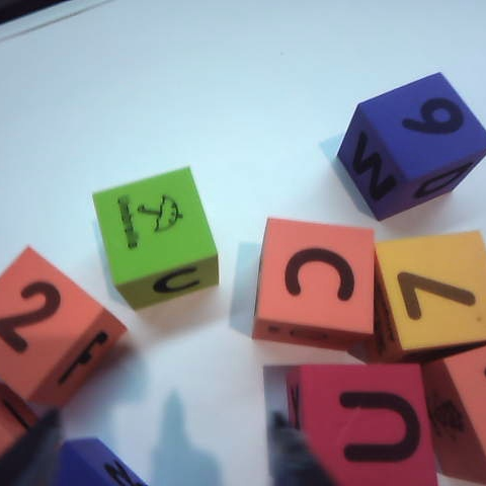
Question: In the camera view, which horizontal direction from the green block seen at 160,245 is the gripper in?
Options: left | right
Answer: right

Question: Which way, left or right, should the orange block seen at 33,328 be dragged across the image to reach the green block seen at 160,245?
Options: right | left
Answer: right

Question: Relative to the orange block seen at 33,328, is the green block seen at 160,245 up or down in the image?
Options: up | down
Answer: up

Question: Suppose the gripper extends 20 centimeters forward. Do the fingertips end up beyond the point level with the green block seen at 160,245?
Options: Yes | No
Answer: Yes

